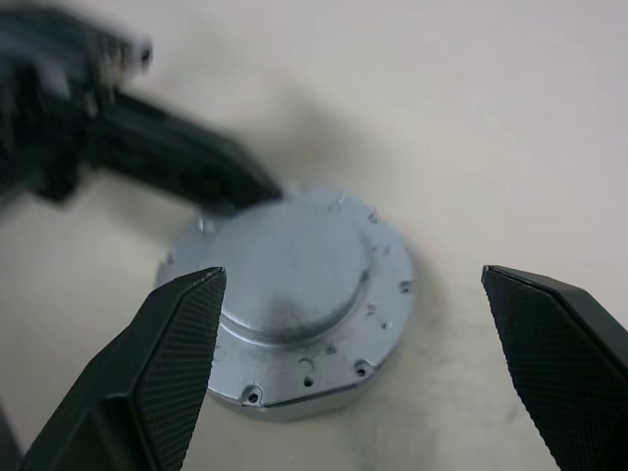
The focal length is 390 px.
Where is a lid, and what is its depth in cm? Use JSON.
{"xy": [293, 295], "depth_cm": 13.3}
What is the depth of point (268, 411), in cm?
12.5
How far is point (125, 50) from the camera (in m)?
0.130
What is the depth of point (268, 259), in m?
0.141
